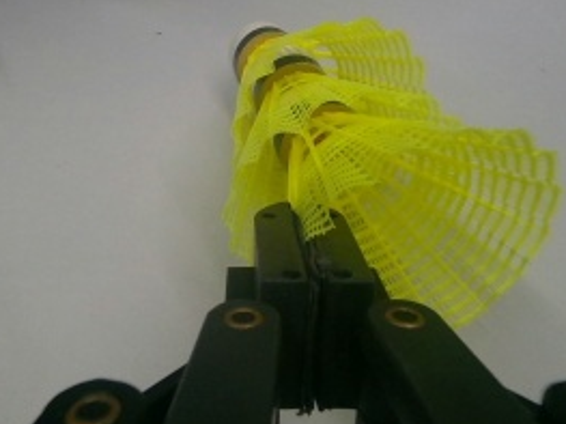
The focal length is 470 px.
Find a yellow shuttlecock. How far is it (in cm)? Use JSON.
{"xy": [442, 188], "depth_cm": 13.5}
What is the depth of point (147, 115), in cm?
19.1
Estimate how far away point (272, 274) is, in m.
0.079
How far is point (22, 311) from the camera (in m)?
0.141
